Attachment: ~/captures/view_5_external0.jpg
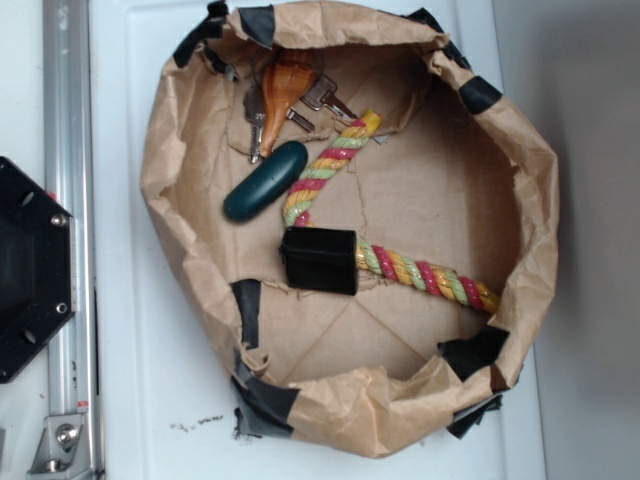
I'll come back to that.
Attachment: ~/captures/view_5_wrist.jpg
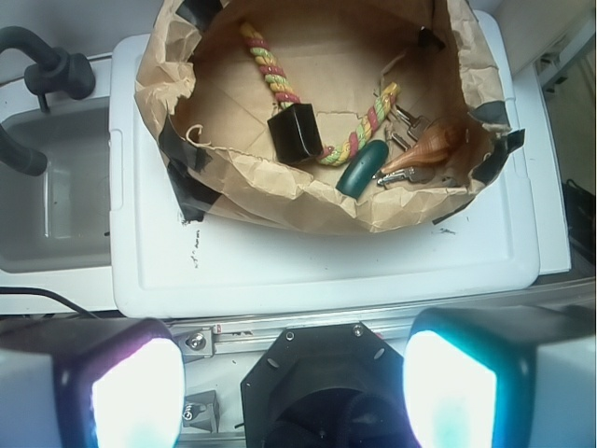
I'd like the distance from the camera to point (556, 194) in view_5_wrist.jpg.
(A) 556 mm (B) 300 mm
B
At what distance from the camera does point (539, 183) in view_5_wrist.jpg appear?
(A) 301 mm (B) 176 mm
A
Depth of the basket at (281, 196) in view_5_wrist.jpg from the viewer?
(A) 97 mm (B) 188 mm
B
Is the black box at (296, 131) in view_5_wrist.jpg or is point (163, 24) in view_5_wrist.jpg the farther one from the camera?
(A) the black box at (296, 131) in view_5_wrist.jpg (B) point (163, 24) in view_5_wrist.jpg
A
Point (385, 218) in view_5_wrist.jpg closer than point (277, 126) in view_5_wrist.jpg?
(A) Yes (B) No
A
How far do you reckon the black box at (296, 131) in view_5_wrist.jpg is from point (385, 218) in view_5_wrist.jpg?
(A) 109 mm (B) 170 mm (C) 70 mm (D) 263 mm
A
